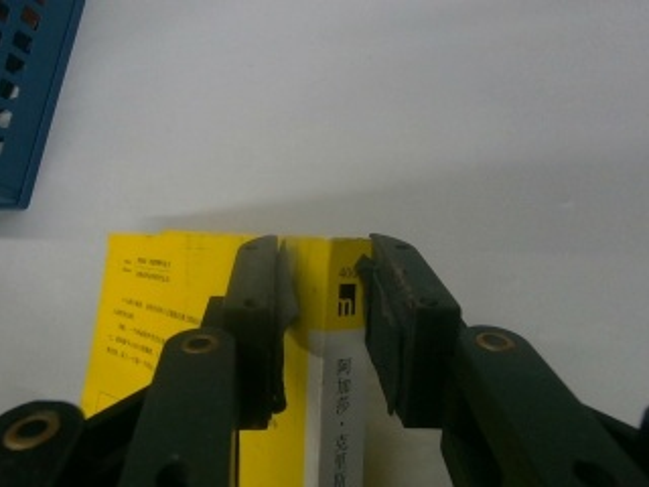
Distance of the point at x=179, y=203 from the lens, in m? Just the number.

0.217

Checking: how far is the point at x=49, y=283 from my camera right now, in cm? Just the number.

24.0

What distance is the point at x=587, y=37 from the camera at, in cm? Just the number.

16.4

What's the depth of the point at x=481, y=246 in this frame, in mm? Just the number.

160

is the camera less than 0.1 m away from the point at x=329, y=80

No.

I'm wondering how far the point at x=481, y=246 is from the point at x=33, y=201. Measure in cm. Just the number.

26.4

